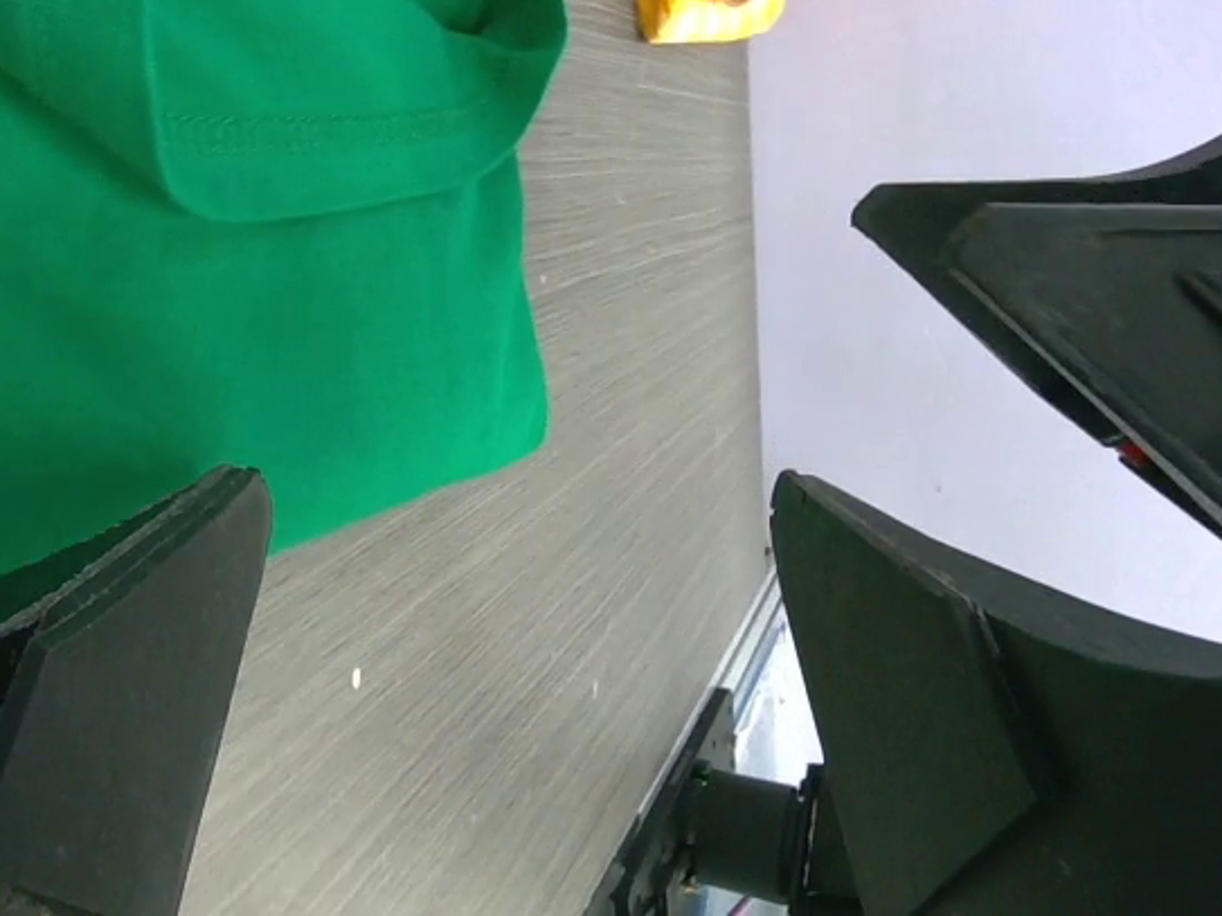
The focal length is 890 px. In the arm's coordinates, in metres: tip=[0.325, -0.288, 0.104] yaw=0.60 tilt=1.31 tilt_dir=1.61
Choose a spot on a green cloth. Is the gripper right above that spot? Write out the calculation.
Green cloth: at (158, 313)
Spot straight below the gripper: (144, 481)
Gap right in the image: about -0.023 m
Gap up in the image: about 0.030 m
Image right, in the arm's axes = (cos(yaw), sin(yaw)) = (cos(0.60), sin(0.60)) = (0.825, 0.565)
Image up, in the arm's axes = (-sin(yaw), cos(yaw)) = (-0.565, 0.825)
Move = gap right * image right + gap up * image up = -0.023 * (0.825, 0.565) + 0.030 * (-0.565, 0.825) = (-0.036, 0.012) m
Goal = tip + move = (0.325, -0.288) + (-0.036, 0.012) = (0.289, -0.276) m
Length of the move = sqrt((-0.036)^2 + 0.012^2) = 0.038 m
Lined up (within 0.02 m)? 0.038 >= 0.02, so no
